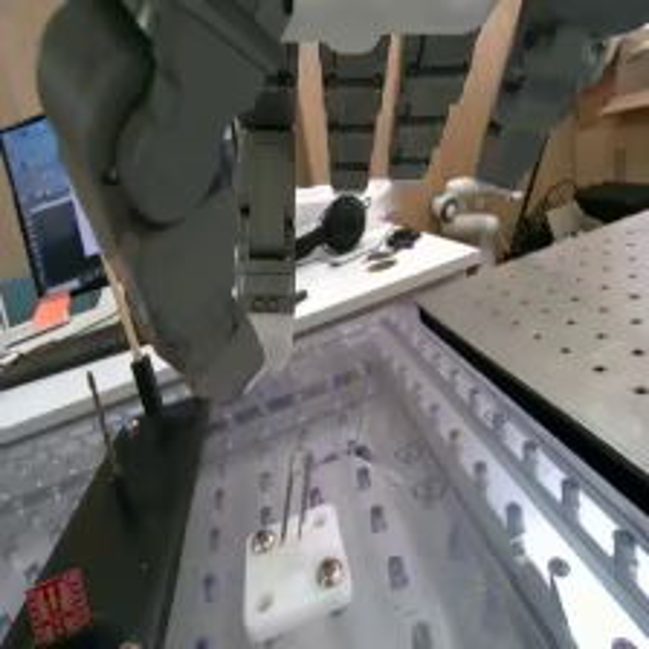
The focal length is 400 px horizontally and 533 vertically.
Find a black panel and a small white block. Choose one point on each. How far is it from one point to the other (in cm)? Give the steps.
Black panel: pixel (143, 508), depth: about 20.9 cm
Small white block: pixel (294, 580), depth: about 14.8 cm
Gap in the image plane: about 8.5 cm
Depth gap = 20.9 - 14.8 = 6.1 cm
Total distance = sqrt(gap in the image plane^2 + depth gap^2) = sqrt(8.5^2 + 6.1^2) = 10.5 cm
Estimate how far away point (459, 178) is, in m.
2.550
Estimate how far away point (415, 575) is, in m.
0.146
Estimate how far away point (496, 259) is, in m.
2.762
